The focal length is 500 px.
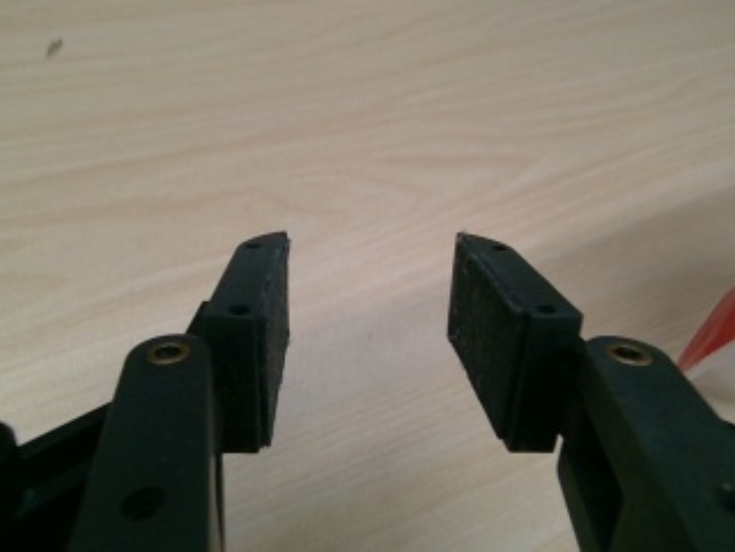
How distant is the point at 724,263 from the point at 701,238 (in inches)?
0.55

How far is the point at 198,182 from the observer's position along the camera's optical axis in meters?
0.20

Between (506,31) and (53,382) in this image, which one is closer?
(53,382)

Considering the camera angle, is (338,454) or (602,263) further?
(602,263)

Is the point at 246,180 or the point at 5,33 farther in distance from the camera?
the point at 5,33

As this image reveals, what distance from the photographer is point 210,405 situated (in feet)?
0.21

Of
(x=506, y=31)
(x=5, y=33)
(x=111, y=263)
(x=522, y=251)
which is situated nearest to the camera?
(x=111, y=263)

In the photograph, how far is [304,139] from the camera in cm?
22.4

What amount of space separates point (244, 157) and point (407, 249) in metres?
0.08

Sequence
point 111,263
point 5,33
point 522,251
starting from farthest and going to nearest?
point 5,33
point 522,251
point 111,263

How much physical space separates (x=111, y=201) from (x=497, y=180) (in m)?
0.16

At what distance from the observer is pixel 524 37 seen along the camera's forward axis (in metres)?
0.30

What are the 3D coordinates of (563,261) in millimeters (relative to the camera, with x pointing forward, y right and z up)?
(203, 78, 6)

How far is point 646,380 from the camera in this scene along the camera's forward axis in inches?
2.79

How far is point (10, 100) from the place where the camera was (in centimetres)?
21.3

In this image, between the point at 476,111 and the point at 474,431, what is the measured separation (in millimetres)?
164

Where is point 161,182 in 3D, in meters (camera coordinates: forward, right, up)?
(0.197, -0.083, 0.038)

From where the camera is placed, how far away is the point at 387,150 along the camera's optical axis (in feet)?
0.74

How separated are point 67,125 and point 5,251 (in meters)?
0.07

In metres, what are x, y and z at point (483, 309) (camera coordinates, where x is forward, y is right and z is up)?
(0.096, 0.022, -0.006)

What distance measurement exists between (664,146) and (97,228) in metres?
0.27

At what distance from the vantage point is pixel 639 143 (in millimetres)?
256

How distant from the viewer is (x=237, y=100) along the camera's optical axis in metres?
0.23
